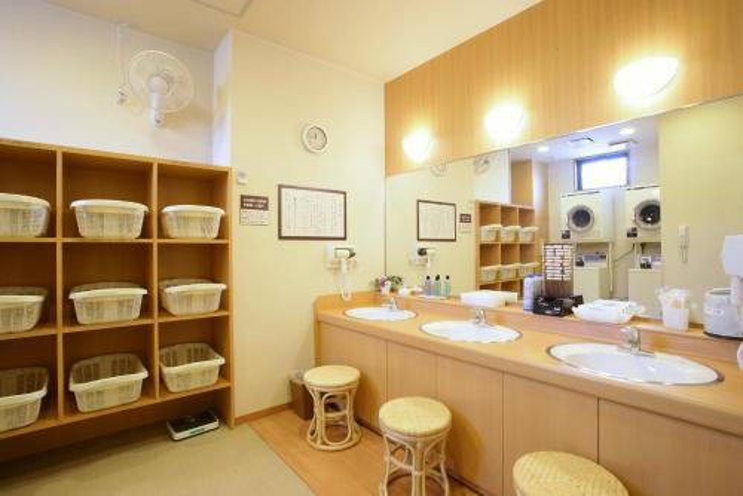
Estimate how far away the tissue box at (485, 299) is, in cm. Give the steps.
Endpoints: (460, 299), (517, 299)
Physical size ≈ 36.7 cm
Size in the image = 517 − 460 = 57 px
Focal length ≈ 370 px
Distance = focal length × physical size / size in the image = 370 × 36.7 / 57 = 238.2 cm
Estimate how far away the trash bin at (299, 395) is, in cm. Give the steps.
Endpoints: (298, 370), (303, 419)
Physical size ≈ 34.4 cm
Size in the image = √((303 − 298)² + (419 − 370)²) = 49 px
Distance = focal length × physical size / size in the image = 370 × 34.4 / 49 = 259.8 cm
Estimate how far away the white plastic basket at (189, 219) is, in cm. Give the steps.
Endpoints: (161, 220), (221, 221)
Physical size ≈ 36.7 cm
Size in the image = √((221 − 161)² + (221 − 220)²) = 60 px
Distance = focal length × physical size / size in the image = 370 × 36.7 / 60 = 226.3 cm
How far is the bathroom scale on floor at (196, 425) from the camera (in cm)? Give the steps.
Endpoints: (168, 432), (218, 417)
Physical size ≈ 33.7 cm
Size in the image = √((218 − 168)² + (432 − 417)²) = 52 px
Distance = focal length × physical size / size in the image = 370 × 33.7 / 52 = 239.8 cm
